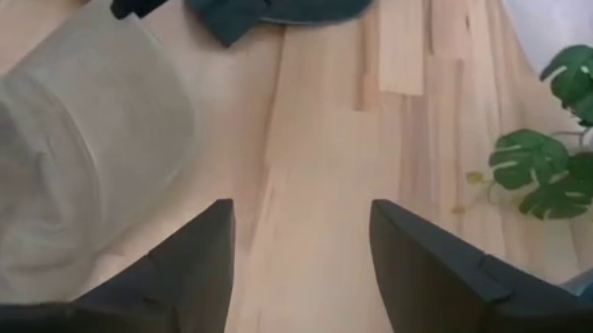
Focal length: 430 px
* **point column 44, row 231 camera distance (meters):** 0.265
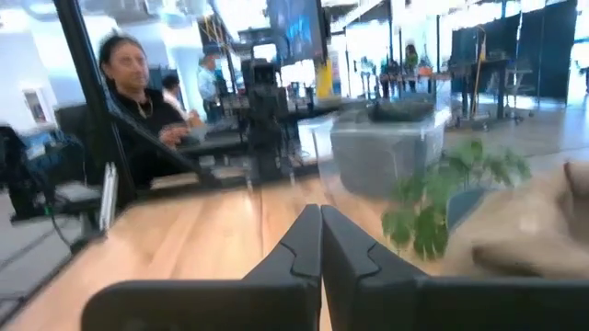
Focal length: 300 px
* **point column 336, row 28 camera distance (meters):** 4.760
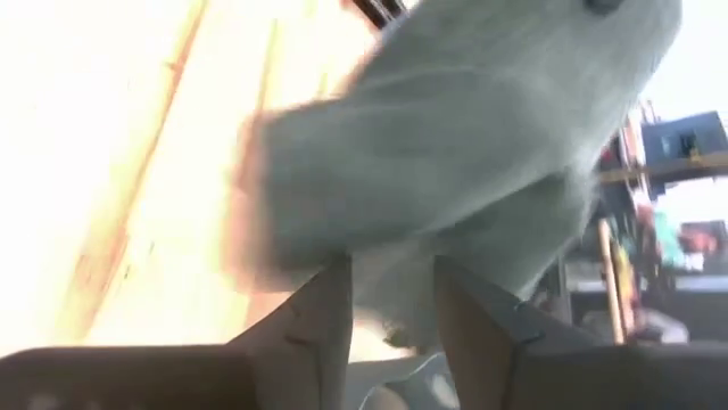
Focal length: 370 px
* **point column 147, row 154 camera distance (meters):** 0.274
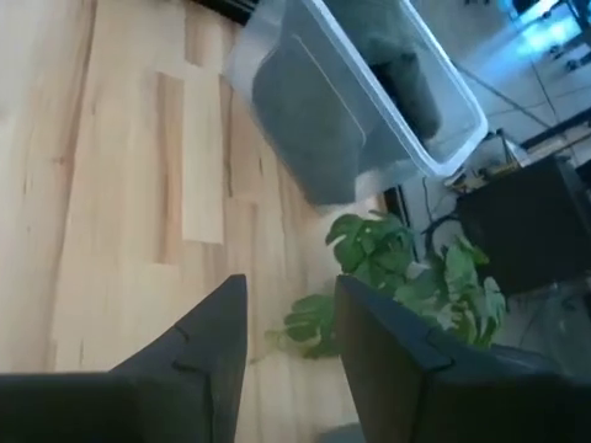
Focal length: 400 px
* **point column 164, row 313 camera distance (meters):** 0.305
